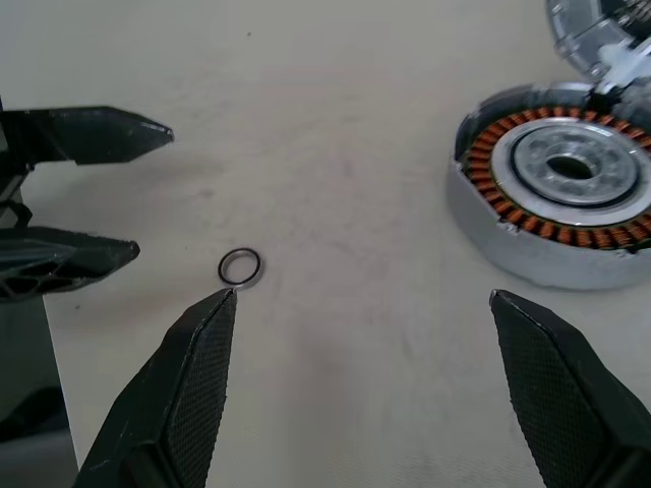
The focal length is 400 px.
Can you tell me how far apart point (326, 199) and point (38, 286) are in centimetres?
11.7

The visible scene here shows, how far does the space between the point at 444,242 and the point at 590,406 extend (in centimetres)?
10.3

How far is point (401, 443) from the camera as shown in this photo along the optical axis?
0.121 metres

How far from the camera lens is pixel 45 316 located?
16.4cm

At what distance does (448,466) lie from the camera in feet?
0.378

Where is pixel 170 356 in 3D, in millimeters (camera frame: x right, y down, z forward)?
(-28, 21, 73)

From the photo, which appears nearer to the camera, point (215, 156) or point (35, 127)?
point (35, 127)

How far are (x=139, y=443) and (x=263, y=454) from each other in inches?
2.81

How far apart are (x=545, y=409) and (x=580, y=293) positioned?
3.31 inches

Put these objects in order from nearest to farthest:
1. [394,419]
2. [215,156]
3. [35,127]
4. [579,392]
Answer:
[579,392], [394,419], [35,127], [215,156]

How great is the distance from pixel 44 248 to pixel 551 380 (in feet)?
0.462

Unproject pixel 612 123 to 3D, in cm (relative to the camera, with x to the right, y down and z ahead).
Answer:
(11.9, -4.8, 16.2)

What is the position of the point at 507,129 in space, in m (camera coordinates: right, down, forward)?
(0.078, -0.047, 0.167)

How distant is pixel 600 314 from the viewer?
0.447 feet

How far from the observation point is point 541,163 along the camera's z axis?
15.2cm

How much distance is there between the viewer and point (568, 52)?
0.171 meters

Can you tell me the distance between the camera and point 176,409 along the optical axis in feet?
0.211

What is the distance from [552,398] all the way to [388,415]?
0.062 m

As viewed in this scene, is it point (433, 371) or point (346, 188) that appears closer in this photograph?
point (433, 371)

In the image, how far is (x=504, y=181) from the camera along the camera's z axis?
0.492 ft

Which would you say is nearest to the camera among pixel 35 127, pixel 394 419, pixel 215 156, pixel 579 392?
pixel 579 392

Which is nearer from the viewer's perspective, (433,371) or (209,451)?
(209,451)

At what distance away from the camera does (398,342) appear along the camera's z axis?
0.141 metres
